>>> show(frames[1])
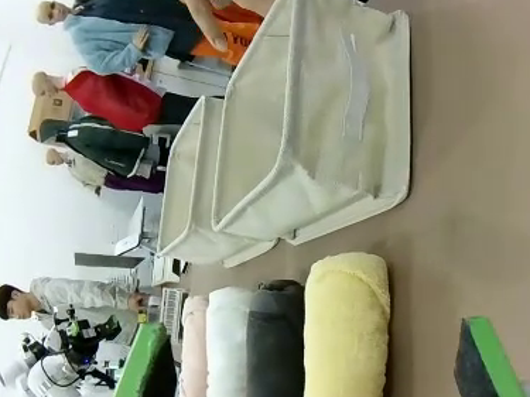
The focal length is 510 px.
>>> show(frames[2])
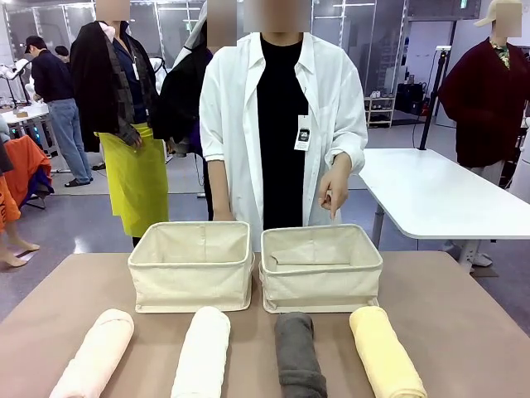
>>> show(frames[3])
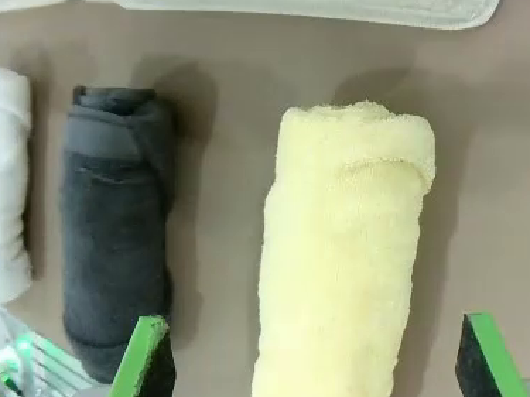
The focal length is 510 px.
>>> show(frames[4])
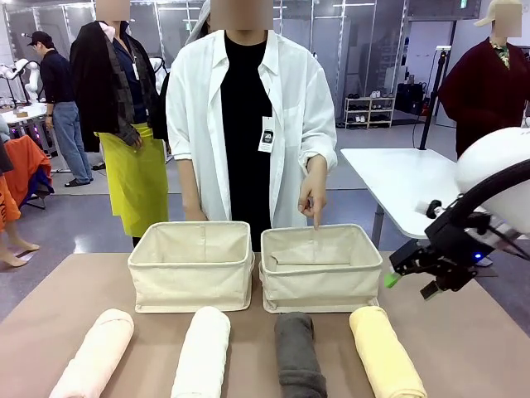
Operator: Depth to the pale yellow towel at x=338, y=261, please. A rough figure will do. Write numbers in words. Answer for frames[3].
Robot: two hundred twenty-nine millimetres
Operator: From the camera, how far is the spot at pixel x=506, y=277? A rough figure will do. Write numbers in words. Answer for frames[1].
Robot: three hundred thirty-six millimetres
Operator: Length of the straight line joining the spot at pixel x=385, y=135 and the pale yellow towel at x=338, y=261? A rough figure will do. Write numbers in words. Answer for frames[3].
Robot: sixty-one millimetres
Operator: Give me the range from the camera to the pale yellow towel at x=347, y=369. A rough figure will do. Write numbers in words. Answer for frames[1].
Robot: four hundred twenty-one millimetres
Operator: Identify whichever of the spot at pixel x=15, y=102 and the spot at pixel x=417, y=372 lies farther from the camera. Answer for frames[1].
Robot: the spot at pixel x=15, y=102
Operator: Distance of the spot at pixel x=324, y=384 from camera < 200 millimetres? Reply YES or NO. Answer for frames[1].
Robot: NO
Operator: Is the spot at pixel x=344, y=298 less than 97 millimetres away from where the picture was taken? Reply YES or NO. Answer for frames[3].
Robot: NO
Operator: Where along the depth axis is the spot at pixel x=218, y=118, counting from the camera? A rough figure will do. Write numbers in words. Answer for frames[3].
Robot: three hundred thirty-seven millimetres
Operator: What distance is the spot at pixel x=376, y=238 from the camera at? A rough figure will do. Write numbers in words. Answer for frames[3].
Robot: two hundred twenty-five millimetres
